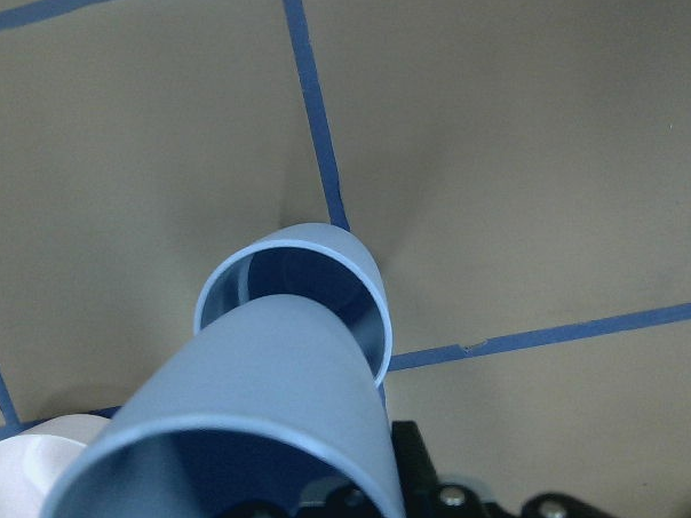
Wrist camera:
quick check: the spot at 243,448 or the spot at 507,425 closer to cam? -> spot at 243,448
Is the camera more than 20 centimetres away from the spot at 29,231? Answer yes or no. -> yes
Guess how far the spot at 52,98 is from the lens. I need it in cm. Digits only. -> 29.5
